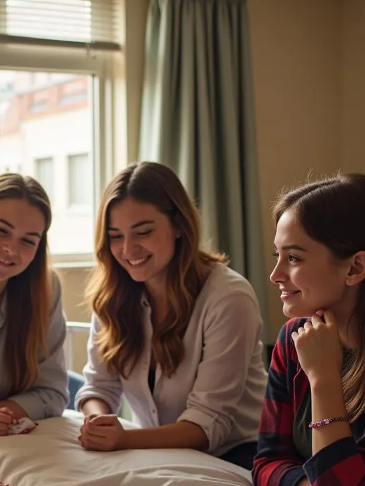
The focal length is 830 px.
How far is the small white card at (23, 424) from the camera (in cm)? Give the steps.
Opposite edges: (9, 429), (36, 425)
Real size: about 6.4 cm
Size in the image = sqrt((36 - 9)^2 + (429 - 425)^2) = 27 px
Distance from the camera = focal length * real size / size in the image = 830 * 6.4 / 27 = 196.7 cm
